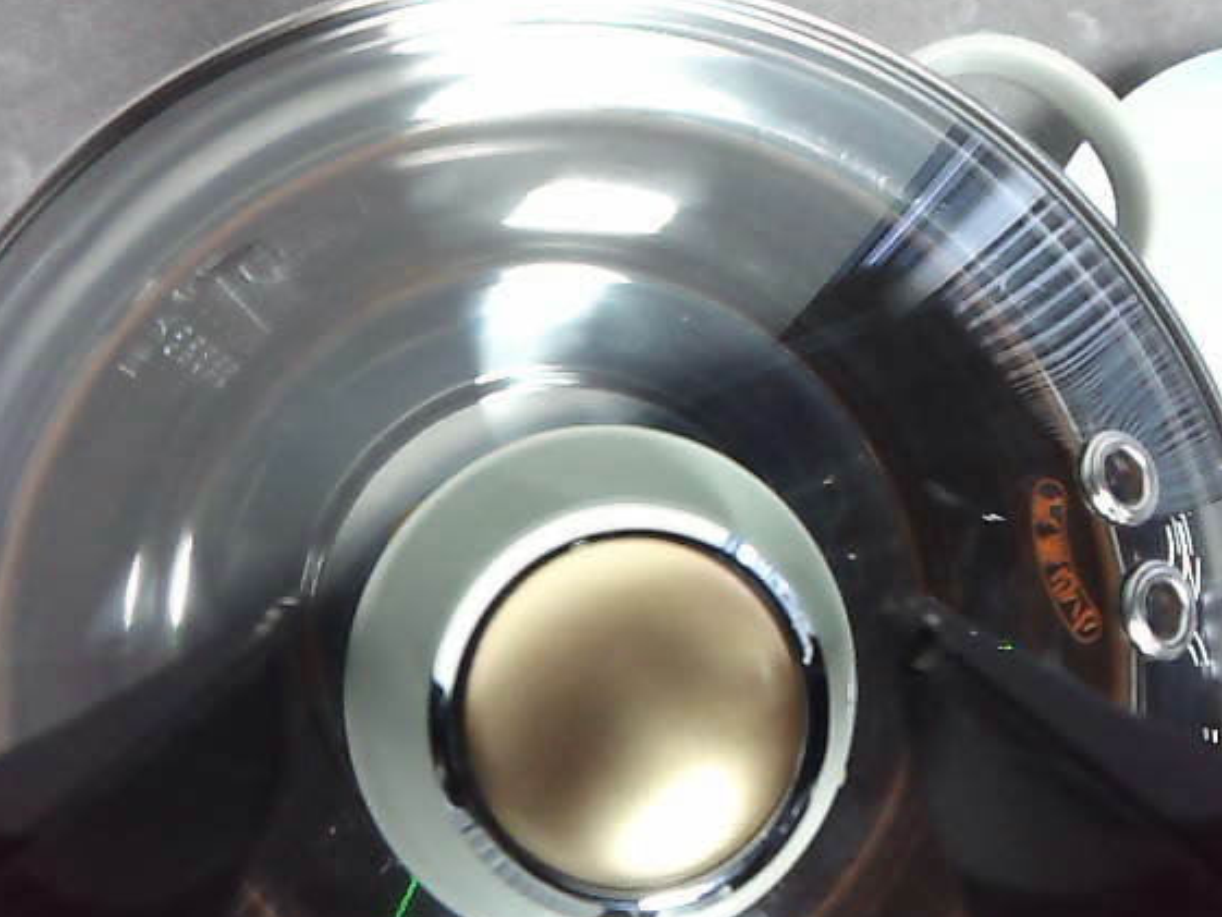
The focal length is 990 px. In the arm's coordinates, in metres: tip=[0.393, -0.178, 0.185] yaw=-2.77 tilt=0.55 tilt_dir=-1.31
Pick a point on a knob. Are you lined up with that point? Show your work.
Knob: pixel (634, 708)
Where the gripper would land: (595, 623)
Offset right in the image ≈ 0.003 m
Offset up in the image ≈ -0.010 m
Image right, in the arm's axes = (cos(yaw), sin(yaw)) = (cos(-2.77), sin(-2.77)) = (-0.932, -0.363)
Image up, in the arm's axes = (-sin(yaw), cos(yaw)) = (0.363, -0.932)
Move = offset right * image right + offset up * image up = 0.003 * (-0.932, -0.363) + (-0.010) * (0.363, -0.932) = (-0.006, 0.008) m
Goal = tip + move = (0.393, -0.178) + (-0.006, 0.008) = (0.387, -0.170) m
Distance to move = sqrt((-0.006)^2 + 0.008^2) = 0.010 m
Lined up (within 0.02 m)? 0.010 < 0.02, so yes
